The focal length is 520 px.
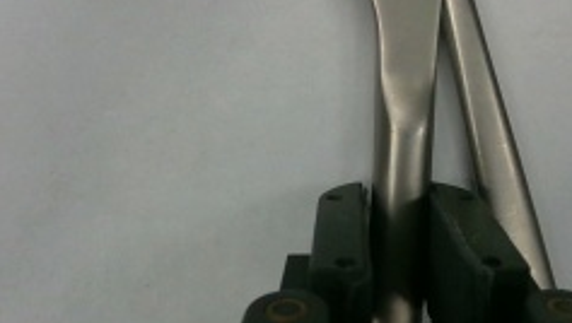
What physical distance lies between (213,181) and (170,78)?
0.02 metres

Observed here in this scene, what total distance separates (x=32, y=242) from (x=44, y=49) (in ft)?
0.13

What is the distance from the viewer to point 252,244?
4.27 inches

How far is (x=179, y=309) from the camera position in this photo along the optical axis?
0.361 ft

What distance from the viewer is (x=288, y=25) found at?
107 millimetres

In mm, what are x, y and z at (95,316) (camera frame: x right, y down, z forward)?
(-39, 32, 112)

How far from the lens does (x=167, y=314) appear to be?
0.11 metres

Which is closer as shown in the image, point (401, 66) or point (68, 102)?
point (401, 66)

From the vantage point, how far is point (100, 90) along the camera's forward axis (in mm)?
111

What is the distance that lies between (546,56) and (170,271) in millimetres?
89

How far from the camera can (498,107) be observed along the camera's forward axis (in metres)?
0.10

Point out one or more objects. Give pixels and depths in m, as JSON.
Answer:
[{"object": "flat silver metal knife", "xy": [397, 47], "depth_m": 0.091}, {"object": "silver fork", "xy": [493, 143], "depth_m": 0.103}]

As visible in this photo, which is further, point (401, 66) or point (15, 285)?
point (15, 285)

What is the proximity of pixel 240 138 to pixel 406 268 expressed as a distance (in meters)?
0.04

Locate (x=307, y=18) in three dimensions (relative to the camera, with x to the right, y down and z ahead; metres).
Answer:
(0.005, -0.029, 0.107)

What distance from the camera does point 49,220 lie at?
0.368 feet

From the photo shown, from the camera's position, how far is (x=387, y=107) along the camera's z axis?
9.3cm
